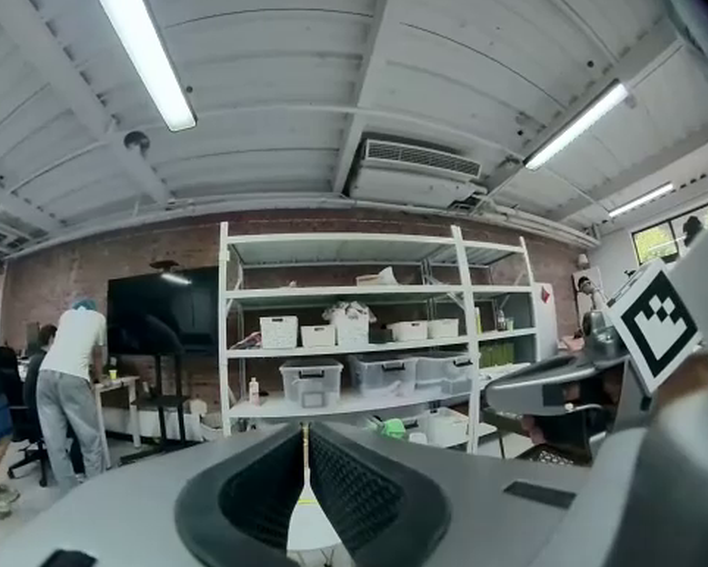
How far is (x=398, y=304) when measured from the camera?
7.899 feet

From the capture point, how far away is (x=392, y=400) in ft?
4.998

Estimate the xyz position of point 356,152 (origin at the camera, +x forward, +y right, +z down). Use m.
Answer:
(2.132, 0.059, -1.317)

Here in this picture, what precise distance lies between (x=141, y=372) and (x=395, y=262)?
9.942 ft

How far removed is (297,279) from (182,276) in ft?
3.545

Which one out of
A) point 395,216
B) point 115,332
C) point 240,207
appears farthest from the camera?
point 395,216

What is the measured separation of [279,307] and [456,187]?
230.2 centimetres

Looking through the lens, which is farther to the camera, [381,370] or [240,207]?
[240,207]

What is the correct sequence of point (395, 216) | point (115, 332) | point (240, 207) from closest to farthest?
point (115, 332), point (240, 207), point (395, 216)

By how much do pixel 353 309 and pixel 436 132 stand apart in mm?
1938

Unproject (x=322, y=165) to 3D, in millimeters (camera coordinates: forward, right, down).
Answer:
(2355, -309, -1321)

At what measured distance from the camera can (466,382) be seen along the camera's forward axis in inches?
61.67

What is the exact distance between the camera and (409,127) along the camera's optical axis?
1976 millimetres

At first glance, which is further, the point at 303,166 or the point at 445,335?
the point at 303,166

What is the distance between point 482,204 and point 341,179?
5.966ft

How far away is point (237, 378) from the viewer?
1789 mm

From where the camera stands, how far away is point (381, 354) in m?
2.068

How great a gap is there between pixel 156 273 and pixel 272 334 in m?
1.211

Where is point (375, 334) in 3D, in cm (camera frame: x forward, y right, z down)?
(160.1, 16.1, 36.5)

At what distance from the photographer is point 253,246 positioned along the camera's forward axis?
5.401 feet

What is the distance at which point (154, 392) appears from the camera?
1253 millimetres

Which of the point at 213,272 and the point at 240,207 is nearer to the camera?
the point at 213,272

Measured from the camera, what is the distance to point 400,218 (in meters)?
2.737
